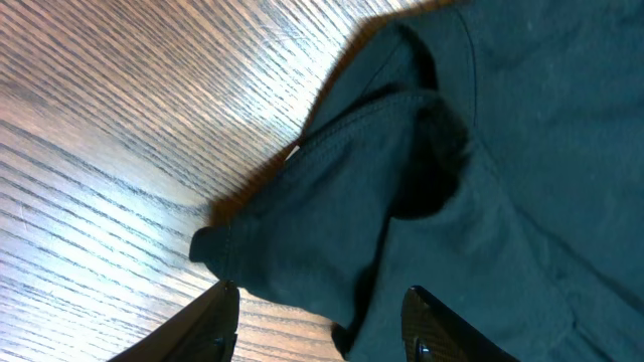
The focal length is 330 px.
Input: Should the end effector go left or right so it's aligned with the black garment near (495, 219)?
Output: right
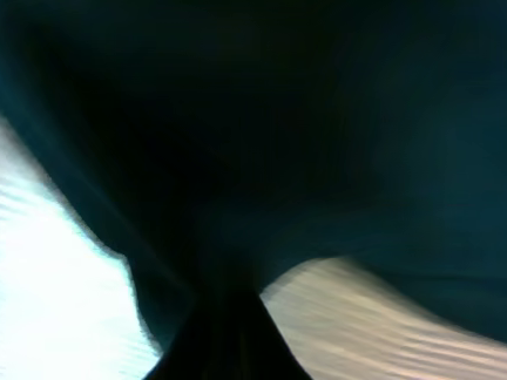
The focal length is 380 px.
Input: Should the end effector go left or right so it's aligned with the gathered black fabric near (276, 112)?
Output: right
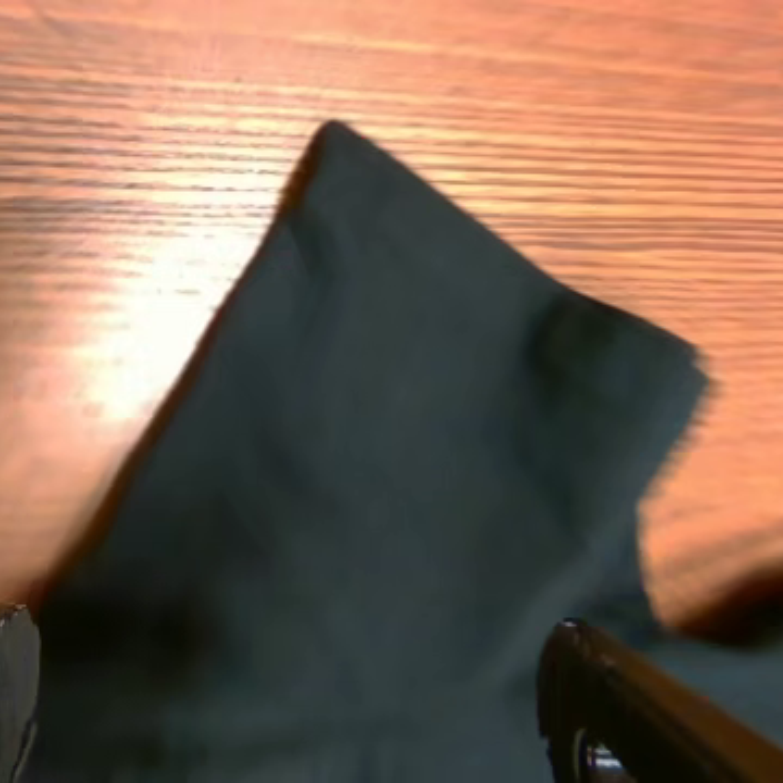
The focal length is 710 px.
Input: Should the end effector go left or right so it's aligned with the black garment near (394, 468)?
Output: right
